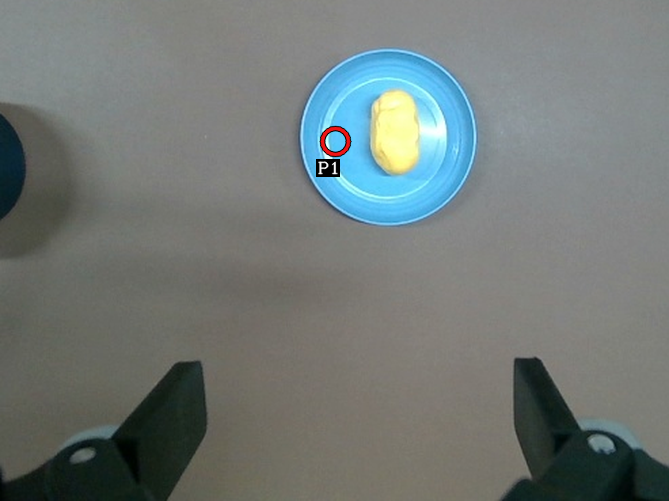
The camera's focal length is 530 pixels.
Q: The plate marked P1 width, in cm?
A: 20.0
